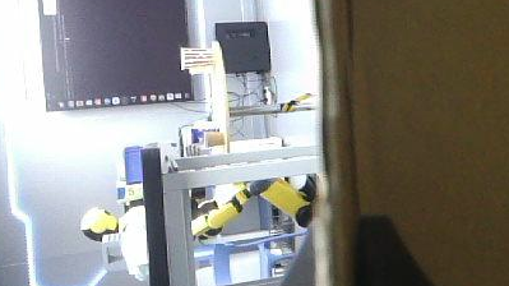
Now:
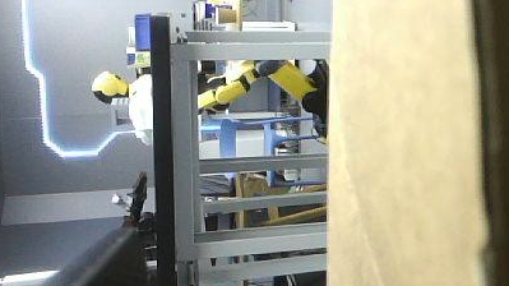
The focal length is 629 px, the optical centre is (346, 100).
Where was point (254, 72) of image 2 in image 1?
[245, 192]
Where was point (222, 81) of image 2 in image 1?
[213, 204]
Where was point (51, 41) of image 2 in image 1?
[38, 183]
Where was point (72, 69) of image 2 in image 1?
[60, 210]
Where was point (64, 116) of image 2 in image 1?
[52, 260]
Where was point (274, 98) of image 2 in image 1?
[267, 217]
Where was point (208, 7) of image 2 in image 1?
[195, 131]
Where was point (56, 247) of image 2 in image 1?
out of view
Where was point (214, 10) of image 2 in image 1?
[202, 135]
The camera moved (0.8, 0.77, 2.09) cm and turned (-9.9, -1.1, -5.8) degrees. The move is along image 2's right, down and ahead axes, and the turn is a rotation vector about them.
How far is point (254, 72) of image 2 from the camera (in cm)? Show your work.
Match in image 1: (245, 192)
Lens distortion: small
Corrected for the turn = (245, 192) rotated by (9.9, 1.1, 5.8) degrees = (255, 73)
Parallax in x = 255 - 254 = 1 px, too small to triangulate
Depth: about 521.4 cm
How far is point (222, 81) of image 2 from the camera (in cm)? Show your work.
Match in image 1: (213, 204)
Lens distortion: small
Corrected for the turn = (213, 204) rotated by (9.9, 1.1, 5.8) degrees = (223, 81)
Parallax in x = 223 - 222 = 1 px, too small to triangulate
Depth: about 528.6 cm
